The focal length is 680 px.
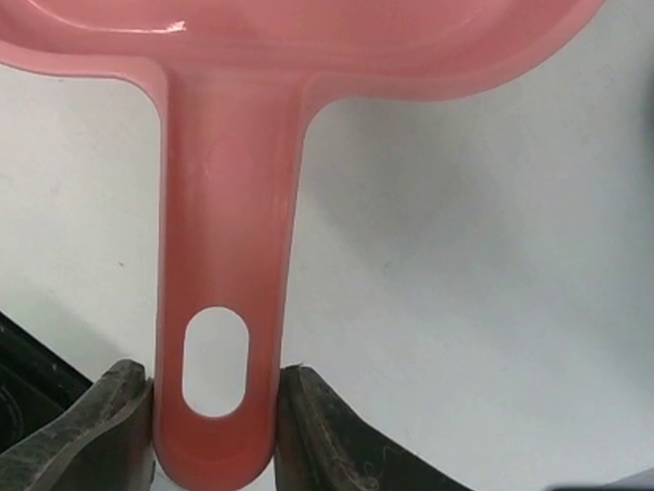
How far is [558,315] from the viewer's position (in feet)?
0.926

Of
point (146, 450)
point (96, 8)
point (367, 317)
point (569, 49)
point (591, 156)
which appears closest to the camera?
point (146, 450)

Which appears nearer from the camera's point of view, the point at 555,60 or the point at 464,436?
the point at 555,60

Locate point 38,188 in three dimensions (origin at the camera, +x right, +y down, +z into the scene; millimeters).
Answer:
(-102, -21, 231)

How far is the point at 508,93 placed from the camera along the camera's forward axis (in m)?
0.227

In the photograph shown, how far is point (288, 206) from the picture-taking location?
12.1 cm

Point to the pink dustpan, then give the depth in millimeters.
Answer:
(241, 7), 145 millimeters

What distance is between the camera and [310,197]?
242 mm

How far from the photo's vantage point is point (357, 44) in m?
0.148

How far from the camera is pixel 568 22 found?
119 millimetres

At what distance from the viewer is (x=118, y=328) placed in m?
0.270

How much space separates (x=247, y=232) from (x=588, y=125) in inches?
6.09

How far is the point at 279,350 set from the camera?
12.8 cm

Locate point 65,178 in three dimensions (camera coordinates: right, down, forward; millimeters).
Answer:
(-91, -24, 229)

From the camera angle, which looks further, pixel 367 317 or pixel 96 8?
pixel 367 317

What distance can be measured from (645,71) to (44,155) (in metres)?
0.193

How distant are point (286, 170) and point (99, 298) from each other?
167 millimetres

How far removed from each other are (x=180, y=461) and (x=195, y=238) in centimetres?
4.3
